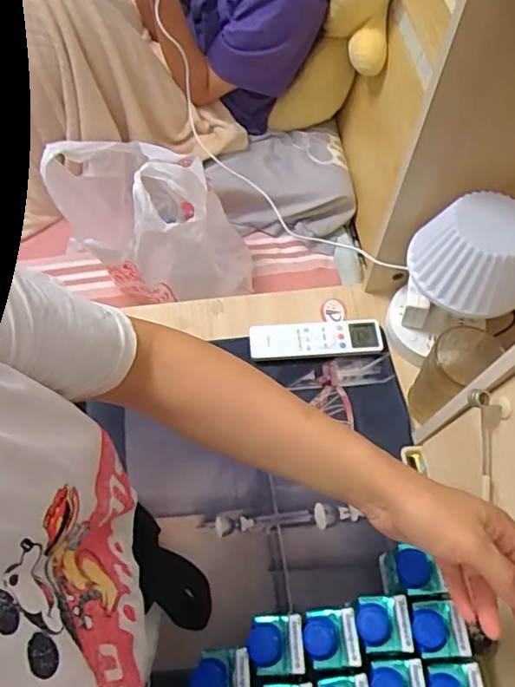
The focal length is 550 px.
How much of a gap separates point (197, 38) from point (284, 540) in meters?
1.01

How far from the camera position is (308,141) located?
1189mm

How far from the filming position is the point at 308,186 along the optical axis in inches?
44.61

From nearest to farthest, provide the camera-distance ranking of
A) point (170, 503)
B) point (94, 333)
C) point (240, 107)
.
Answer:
point (94, 333) < point (170, 503) < point (240, 107)

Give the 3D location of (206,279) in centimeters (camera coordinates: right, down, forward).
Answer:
(-9.2, -11.6, 99.6)

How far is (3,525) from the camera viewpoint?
26.8cm

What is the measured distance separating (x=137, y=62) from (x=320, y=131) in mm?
408

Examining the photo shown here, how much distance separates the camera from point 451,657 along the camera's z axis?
486 mm

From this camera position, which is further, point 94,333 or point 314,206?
point 314,206

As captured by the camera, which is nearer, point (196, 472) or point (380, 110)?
point (196, 472)

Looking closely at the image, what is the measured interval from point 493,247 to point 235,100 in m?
0.77

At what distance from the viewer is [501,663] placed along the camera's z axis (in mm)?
523

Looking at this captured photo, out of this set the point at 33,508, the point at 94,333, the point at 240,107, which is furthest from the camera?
the point at 240,107

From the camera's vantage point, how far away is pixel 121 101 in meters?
1.01

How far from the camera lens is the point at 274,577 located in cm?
60.7

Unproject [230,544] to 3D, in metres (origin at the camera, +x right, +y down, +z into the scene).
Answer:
(-0.031, 0.228, 0.621)

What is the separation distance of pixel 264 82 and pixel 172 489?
814mm

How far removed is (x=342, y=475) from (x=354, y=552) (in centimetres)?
27.7

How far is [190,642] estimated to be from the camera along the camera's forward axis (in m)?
0.57

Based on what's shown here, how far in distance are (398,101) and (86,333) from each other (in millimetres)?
838

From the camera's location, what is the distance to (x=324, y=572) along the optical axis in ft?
1.99

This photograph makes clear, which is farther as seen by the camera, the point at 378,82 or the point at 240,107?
the point at 240,107

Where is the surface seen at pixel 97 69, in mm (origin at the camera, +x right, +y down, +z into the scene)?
(-283, -484, 968)
